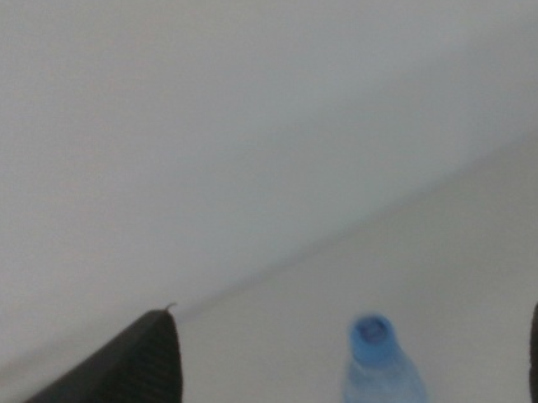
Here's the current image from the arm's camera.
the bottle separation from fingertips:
11.6 in.
